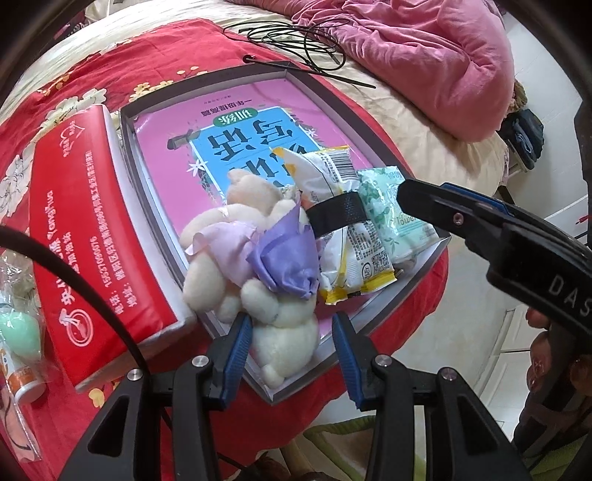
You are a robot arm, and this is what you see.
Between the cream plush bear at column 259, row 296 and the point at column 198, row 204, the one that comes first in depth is the cream plush bear at column 259, row 296.
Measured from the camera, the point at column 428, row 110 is 308 mm away.
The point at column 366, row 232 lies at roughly 133 mm from the camera.
